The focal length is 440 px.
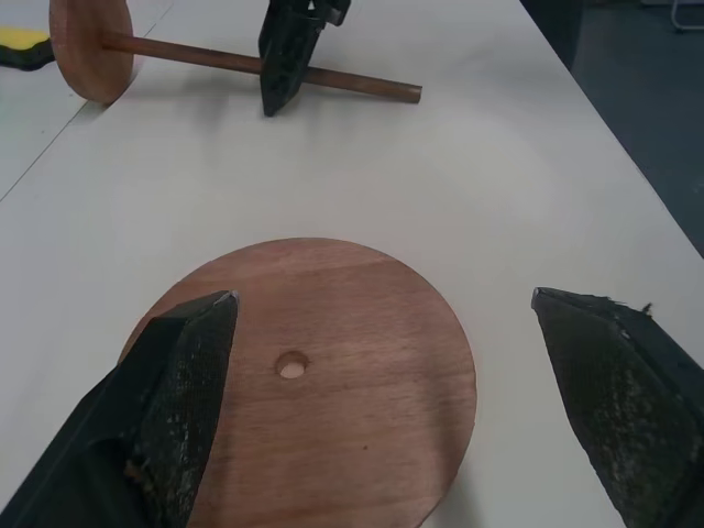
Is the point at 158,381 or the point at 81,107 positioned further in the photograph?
the point at 81,107

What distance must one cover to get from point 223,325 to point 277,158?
0.743ft

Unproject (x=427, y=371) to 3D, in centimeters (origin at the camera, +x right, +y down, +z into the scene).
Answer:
(3.0, 4.2, 17.4)

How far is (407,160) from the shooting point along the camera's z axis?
0.966ft

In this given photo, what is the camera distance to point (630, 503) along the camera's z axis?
0.07 meters

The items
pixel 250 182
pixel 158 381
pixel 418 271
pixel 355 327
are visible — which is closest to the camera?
pixel 158 381

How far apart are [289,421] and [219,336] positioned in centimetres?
8.5

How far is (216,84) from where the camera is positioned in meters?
0.38

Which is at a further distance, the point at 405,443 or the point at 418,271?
the point at 418,271

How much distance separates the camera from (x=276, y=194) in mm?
274

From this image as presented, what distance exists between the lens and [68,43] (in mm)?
304

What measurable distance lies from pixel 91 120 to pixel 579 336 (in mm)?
391

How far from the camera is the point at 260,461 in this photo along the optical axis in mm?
152

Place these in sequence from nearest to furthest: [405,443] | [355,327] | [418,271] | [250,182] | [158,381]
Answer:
[158,381] → [405,443] → [355,327] → [418,271] → [250,182]

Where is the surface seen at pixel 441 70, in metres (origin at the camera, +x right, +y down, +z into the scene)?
(0.079, -0.172, 0.381)

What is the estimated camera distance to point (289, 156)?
0.986 feet

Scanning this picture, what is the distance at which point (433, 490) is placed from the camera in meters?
0.15

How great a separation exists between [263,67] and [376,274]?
197 millimetres

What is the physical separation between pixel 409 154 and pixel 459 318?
138 mm

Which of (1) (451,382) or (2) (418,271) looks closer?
(1) (451,382)

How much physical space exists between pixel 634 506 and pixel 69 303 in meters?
0.24

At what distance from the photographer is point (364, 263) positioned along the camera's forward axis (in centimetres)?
21.3

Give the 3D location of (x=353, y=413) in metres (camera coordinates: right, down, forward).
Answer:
(0.000, 0.055, 0.164)
